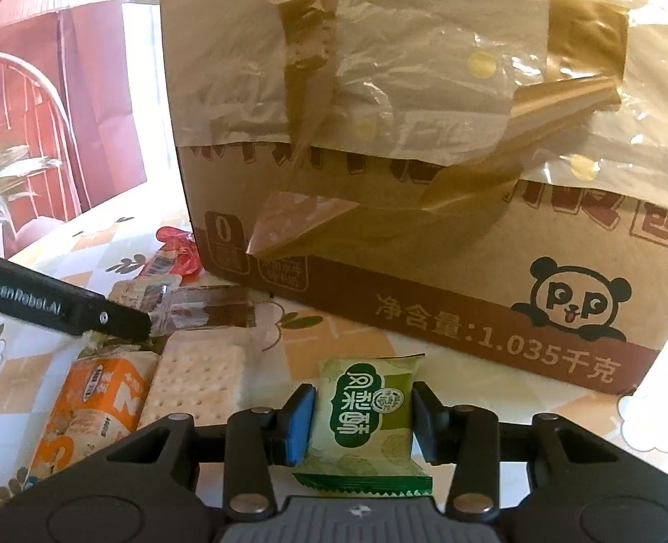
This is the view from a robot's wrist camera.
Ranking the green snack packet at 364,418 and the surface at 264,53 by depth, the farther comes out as the surface at 264,53.
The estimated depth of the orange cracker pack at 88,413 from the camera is 13.2 cm.
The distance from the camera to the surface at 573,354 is 15.1 cm.
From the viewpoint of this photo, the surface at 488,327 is 17.0 cm away.
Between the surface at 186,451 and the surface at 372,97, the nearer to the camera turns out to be the surface at 186,451.
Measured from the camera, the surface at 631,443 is 12.3 cm away.
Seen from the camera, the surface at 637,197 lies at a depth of 10.3 cm.
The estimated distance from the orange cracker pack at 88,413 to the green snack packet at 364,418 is 11.9 cm.
